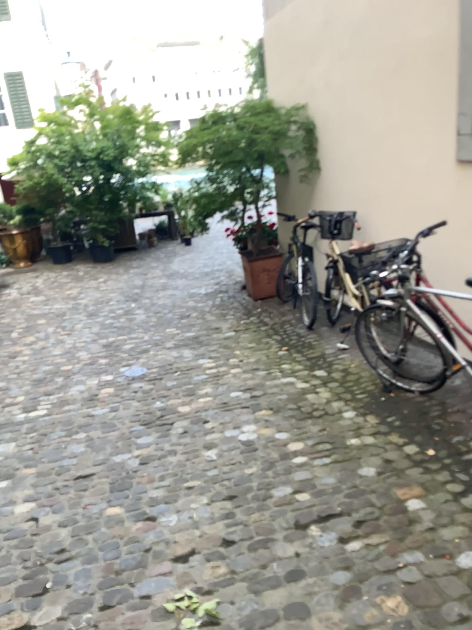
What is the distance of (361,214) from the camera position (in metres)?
4.70

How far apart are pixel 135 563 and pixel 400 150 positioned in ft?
10.8

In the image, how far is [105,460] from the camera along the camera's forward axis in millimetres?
3006

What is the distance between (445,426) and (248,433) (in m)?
1.16

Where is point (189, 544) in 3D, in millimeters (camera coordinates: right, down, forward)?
(-198, 1023, 2236)

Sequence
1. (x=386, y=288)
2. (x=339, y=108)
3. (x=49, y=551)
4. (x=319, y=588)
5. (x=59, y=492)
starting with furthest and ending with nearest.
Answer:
(x=339, y=108)
(x=386, y=288)
(x=59, y=492)
(x=49, y=551)
(x=319, y=588)

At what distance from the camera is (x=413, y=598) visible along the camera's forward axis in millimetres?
1841

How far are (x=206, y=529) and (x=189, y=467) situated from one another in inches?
21.5

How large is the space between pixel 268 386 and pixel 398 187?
6.06 feet

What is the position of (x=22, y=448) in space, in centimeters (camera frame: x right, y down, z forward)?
(-135, 88, 326)

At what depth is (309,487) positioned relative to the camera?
101 inches

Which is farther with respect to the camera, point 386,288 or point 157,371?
point 157,371

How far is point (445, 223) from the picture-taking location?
352 cm

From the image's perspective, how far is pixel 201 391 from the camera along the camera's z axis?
153 inches

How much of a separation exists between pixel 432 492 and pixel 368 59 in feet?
10.9

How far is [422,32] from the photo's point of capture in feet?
11.3

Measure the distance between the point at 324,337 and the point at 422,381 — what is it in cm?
142

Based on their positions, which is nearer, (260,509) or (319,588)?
(319,588)

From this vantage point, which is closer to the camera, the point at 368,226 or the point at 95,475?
the point at 95,475

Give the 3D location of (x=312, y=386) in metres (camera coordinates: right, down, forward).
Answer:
(0.57, 0.58, 3.80)

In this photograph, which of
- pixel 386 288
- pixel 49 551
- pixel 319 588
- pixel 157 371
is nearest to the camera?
pixel 319 588

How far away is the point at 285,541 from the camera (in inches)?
86.4

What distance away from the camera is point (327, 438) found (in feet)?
9.94
